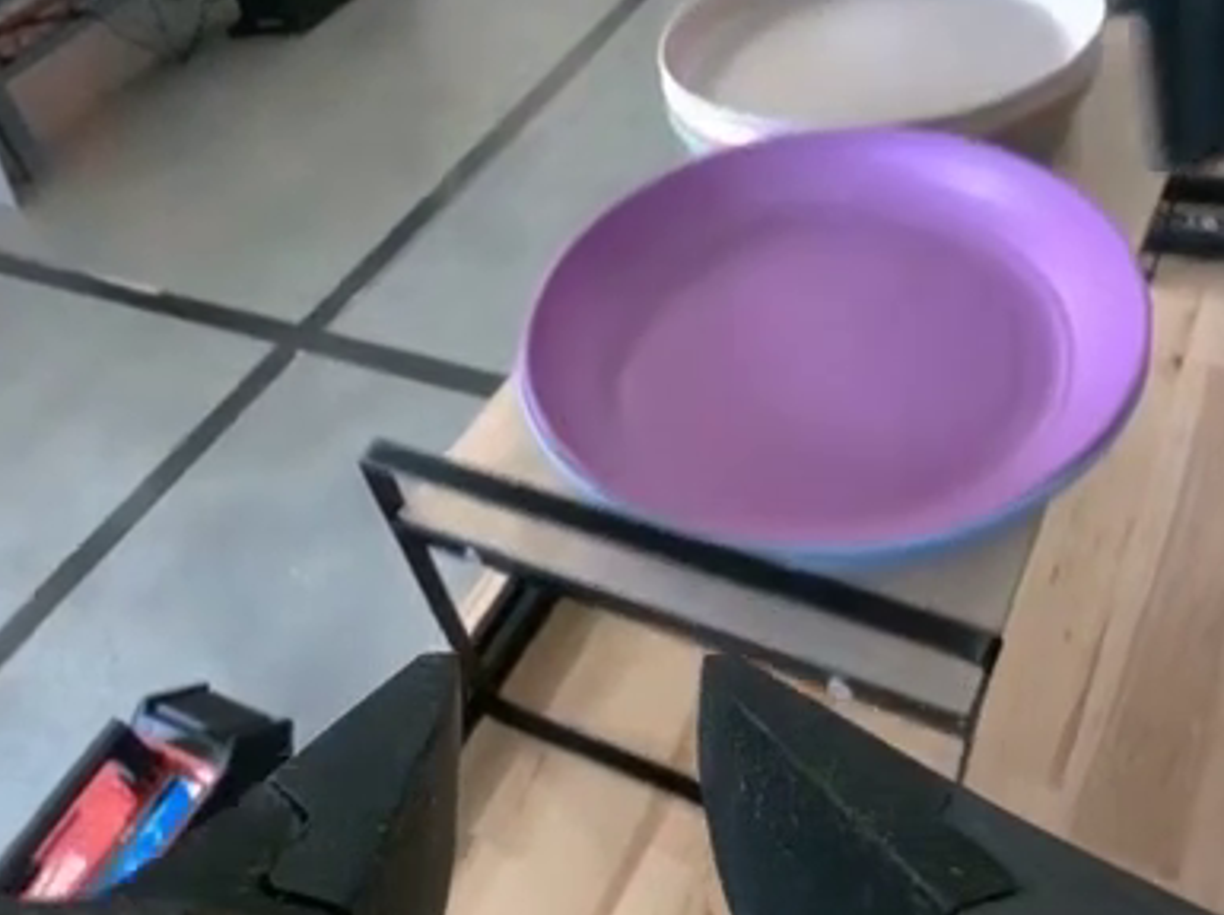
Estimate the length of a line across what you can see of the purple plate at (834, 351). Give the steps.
Physical size ≈ 19.4 cm
Edge pixels: (526, 341), (1146, 341)
Size in pixels = 1146 - 526 = 620 px
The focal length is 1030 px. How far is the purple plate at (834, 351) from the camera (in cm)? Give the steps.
Depth = focal length · physical size / size in pixels = 1030 · 19.4 / 620 = 32.2 cm
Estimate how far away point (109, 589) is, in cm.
187.9
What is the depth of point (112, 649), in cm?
177.1
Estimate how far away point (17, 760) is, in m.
1.656
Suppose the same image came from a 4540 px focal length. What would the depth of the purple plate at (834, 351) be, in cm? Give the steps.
Depth = focal length · physical size / size in pixels = 4540 · 19.4 / 620 = 142.1 cm
